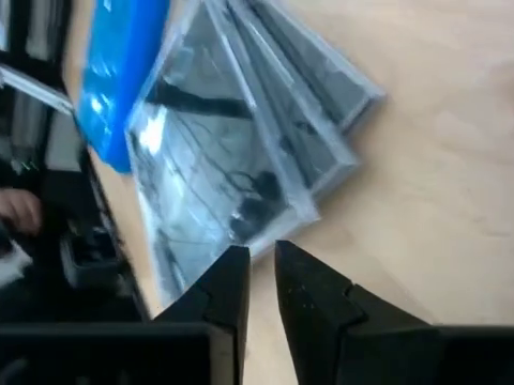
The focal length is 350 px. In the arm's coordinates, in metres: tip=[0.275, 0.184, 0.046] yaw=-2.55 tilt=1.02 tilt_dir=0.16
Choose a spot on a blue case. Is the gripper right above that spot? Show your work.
Blue case: pixel (127, 26)
Where the gripper would land: (362, 240)
Error right in the image ≈ -0.196 m
Error up in the image ≈ 0.155 m
Image right, in the arm's axes = (cos(yaw), sin(yaw)) = (cos(-2.55), sin(-2.55)) = (-0.830, -0.558)
Image up, in the arm's axes = (-sin(yaw), cos(yaw)) = (0.558, -0.830)
Move = error right × image right + error up × image up = -0.196 × (-0.830, -0.558) + 0.155 × (0.558, -0.830) = (0.249, -0.019) m
Goal = tip + move = (0.275, 0.184) + (0.249, -0.019) = (0.524, 0.165) m
Length of the move = √(0.249² + (-0.019)²) = 0.250 m
Lined up (within 0.02 m)? 0.250 ≥ 0.02, so no
